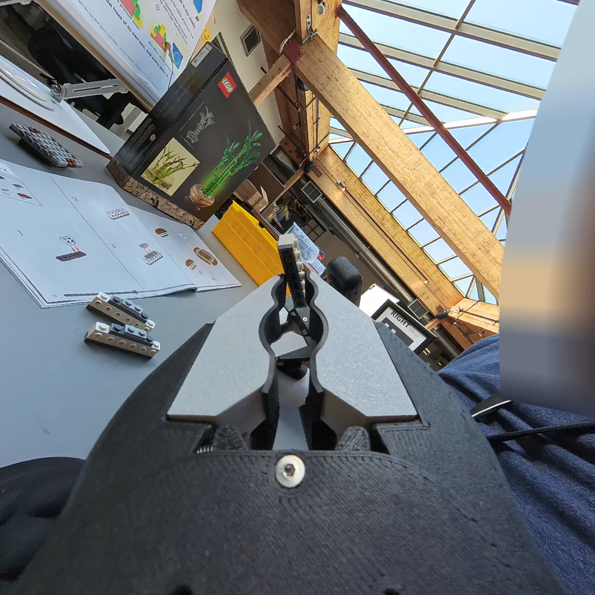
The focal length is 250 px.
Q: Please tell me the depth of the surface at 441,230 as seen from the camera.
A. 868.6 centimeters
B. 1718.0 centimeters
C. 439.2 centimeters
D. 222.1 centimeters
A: C.
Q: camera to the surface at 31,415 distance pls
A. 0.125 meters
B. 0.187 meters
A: A.
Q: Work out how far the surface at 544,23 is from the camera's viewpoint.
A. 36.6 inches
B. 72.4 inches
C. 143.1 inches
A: C.
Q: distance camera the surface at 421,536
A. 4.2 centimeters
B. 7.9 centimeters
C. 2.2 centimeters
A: A.
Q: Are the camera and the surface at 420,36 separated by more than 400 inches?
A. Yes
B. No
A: B.
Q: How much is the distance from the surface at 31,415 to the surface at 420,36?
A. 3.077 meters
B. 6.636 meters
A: B.
